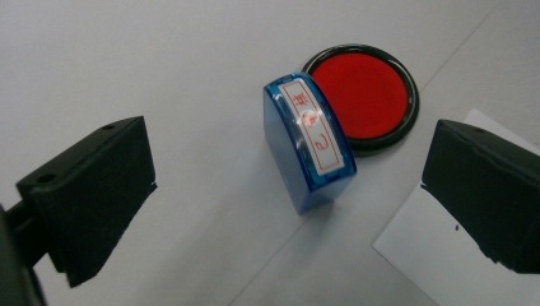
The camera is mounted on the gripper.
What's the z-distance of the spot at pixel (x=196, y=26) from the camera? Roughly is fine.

189 mm

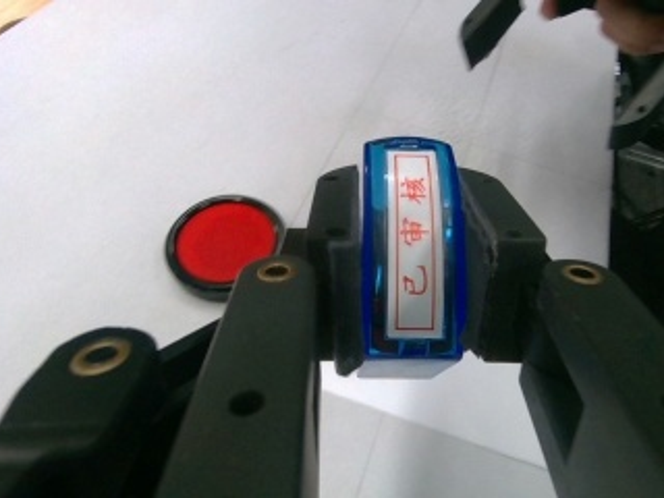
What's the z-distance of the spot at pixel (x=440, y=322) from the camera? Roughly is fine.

98 mm

